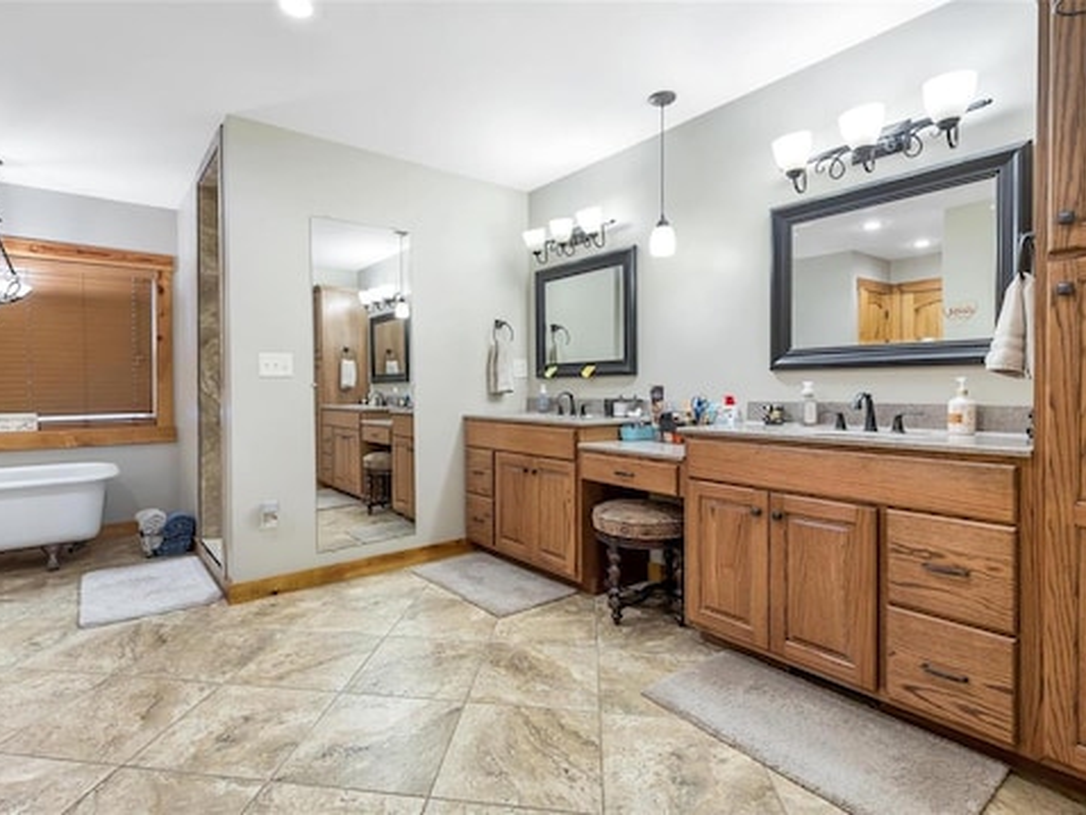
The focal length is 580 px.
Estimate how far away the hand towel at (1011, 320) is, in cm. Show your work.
Endpoints: (1019, 275), (1018, 377)
Physical size ≈ 31.4 cm
Size in the image = sqrt((1019 - 1018)^2 + (377 - 275)^2) = 102 px
Depth = focal length * physical size / size in the image = 580 * 31.4 / 102 = 178.5 cm
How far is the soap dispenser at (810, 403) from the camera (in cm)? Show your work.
Endpoints: (809, 380), (809, 426)
Physical size ≈ 20.7 cm
Size in the image = 426 - 380 = 46 px
Depth = focal length * physical size / size in the image = 580 * 20.7 / 46 = 261.0 cm
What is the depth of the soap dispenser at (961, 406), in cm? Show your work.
Endpoints: (961, 376), (961, 437)
Physical size ≈ 21.5 cm
Size in the image = 437 - 376 = 61 px
Depth = focal length * physical size / size in the image = 580 * 21.5 / 61 = 204.4 cm
